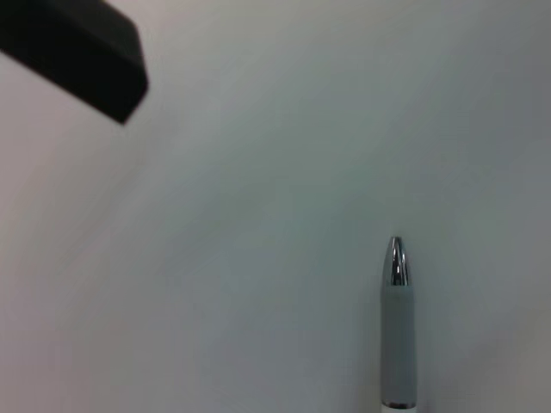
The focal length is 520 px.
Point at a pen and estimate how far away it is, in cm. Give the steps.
Position in the image: (394, 331)
Edge pixels: (380, 324), (414, 324)
Apparent size = 414 - 380 = 34 px
Real size: about 1.2 cm
Depth = focal length * real size / apparent size = 520 * 1.2 / 34 = 18.4 cm
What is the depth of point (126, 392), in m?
0.21
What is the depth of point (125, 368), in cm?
20.8
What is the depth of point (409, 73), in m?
0.19
